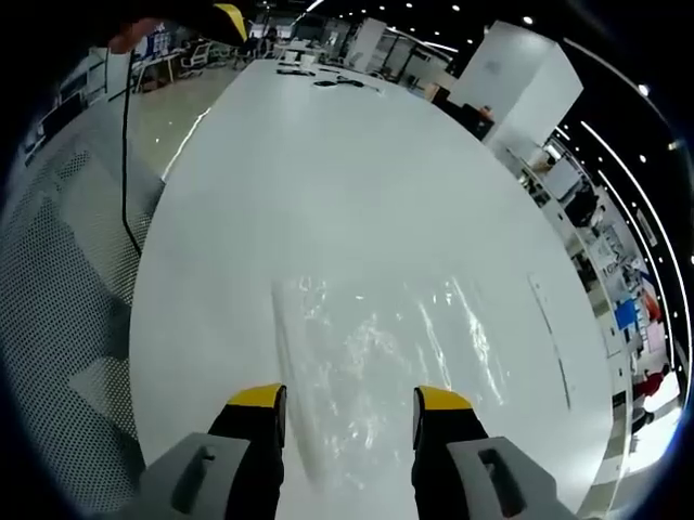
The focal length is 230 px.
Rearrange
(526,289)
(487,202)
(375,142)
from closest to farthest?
1. (526,289)
2. (375,142)
3. (487,202)

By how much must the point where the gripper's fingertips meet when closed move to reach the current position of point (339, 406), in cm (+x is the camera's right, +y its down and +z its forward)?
(-1.8, 4.0, 2.2)

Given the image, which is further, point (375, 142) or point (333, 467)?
point (375, 142)

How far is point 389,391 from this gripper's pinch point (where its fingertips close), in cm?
5.8

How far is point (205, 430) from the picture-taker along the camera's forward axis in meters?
0.108

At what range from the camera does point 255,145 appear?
0.911ft

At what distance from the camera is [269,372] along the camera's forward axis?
14.8 centimetres

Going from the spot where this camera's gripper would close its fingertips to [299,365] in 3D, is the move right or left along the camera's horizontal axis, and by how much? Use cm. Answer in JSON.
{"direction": "left", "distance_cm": 4.7}

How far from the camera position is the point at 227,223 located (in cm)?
19.8

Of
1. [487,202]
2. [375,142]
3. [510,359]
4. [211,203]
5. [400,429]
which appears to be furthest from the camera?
[487,202]

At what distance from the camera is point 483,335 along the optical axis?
229mm

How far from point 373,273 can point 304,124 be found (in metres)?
0.335

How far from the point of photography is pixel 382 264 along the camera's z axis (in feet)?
0.760

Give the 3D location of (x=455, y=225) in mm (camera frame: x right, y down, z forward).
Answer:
(168, -81, 324)

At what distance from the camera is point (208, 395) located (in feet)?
0.402

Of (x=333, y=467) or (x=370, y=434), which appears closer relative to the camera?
(x=333, y=467)

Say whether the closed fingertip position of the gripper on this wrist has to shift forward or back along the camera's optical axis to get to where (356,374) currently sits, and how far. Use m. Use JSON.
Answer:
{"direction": "forward", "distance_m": 0.040}

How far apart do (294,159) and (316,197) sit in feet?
0.280

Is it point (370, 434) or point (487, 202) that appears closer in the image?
point (370, 434)

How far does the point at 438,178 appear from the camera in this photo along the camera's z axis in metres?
0.398

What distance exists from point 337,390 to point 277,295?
0.293 feet

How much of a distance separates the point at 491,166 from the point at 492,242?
0.583 m

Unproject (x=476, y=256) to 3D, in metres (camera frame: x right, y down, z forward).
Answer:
(0.191, -0.032, 0.302)

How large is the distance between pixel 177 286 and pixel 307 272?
11.7cm

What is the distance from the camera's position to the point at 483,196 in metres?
0.446

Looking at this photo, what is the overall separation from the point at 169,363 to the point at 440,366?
231 mm

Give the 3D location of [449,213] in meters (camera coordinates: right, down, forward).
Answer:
(0.164, -0.103, 0.336)
